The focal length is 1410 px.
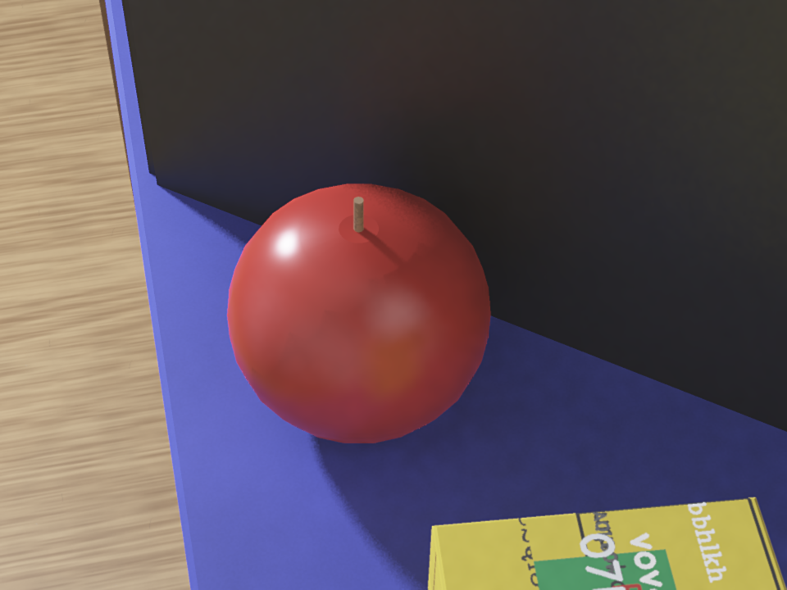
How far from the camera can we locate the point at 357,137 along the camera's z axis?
40.3 cm

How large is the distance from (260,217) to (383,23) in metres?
0.102

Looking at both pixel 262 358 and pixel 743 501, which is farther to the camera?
pixel 262 358

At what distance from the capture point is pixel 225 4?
1.282 ft

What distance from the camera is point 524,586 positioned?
0.902ft

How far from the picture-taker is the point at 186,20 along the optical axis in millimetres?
403

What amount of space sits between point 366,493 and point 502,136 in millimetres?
104

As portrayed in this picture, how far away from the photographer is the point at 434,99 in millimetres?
378

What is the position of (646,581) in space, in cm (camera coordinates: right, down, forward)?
(4.9, 5.6, 27.6)

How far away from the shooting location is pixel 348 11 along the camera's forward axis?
0.371 metres

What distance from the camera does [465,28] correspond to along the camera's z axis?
35.6cm

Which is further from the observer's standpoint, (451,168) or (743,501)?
(451,168)

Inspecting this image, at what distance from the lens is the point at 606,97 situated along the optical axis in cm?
35.0

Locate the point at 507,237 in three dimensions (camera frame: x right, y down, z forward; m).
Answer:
(0.032, -0.016, 0.402)

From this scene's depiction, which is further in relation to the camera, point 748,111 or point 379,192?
point 379,192

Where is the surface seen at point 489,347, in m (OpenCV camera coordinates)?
(0.029, 0.016, 0.421)

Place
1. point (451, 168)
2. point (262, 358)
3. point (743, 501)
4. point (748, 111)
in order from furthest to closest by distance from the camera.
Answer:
point (451, 168) > point (262, 358) > point (748, 111) > point (743, 501)

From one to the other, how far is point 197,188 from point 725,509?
227 millimetres

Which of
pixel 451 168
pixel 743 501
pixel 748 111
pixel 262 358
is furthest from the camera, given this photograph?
pixel 451 168

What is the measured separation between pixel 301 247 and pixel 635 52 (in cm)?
9.6

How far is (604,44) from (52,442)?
1.028 meters

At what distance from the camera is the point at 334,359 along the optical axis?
35.3 cm

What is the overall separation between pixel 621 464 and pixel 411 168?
0.334 ft
